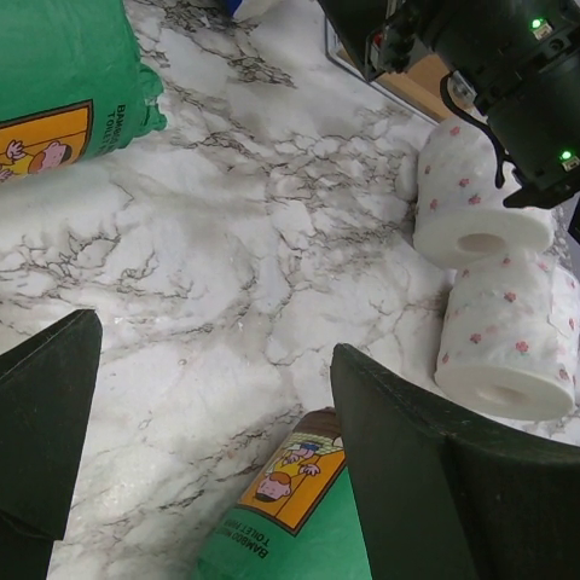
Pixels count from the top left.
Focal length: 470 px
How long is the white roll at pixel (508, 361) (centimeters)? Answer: 15.5 centimetres.
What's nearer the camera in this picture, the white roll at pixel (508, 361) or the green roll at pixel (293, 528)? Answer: The green roll.
